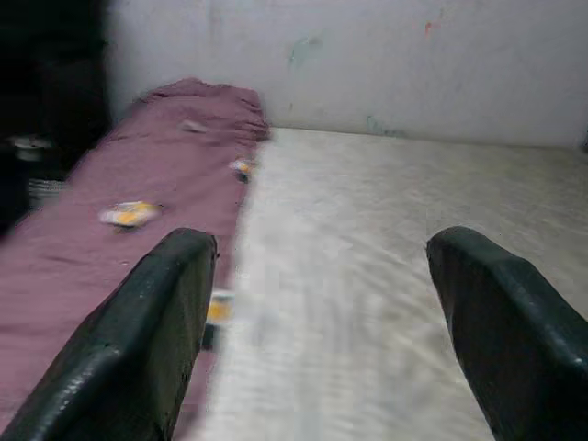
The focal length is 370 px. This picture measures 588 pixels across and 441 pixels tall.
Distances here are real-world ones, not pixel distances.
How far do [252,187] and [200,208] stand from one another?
0.180 m

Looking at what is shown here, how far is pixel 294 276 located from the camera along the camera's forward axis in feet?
2.264

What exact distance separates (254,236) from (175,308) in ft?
2.358

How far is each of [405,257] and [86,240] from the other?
0.627m

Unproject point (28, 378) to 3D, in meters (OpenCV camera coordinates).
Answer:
(-0.328, 0.198, 0.462)

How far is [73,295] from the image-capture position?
1.917 ft

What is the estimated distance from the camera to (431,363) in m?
0.549

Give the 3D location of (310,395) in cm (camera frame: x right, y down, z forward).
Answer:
(2.2, 23.6, 49.5)

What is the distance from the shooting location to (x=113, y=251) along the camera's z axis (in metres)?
0.687

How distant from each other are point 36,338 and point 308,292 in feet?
1.333

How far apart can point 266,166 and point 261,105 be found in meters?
0.375

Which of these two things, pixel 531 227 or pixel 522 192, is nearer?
pixel 531 227

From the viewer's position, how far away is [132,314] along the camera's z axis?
6.2 centimetres

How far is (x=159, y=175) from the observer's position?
92.5 cm

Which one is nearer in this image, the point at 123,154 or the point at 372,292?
the point at 372,292

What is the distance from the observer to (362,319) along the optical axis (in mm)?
613

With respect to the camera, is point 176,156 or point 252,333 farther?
point 176,156

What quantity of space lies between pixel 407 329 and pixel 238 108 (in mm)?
898

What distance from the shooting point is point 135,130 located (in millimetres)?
1073

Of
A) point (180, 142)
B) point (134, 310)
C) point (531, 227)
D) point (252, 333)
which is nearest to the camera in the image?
point (134, 310)

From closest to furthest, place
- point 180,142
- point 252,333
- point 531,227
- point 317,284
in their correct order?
point 252,333, point 317,284, point 531,227, point 180,142

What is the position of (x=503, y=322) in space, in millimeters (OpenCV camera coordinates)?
(39, 20, 70)

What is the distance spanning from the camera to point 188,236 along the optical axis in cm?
8.9
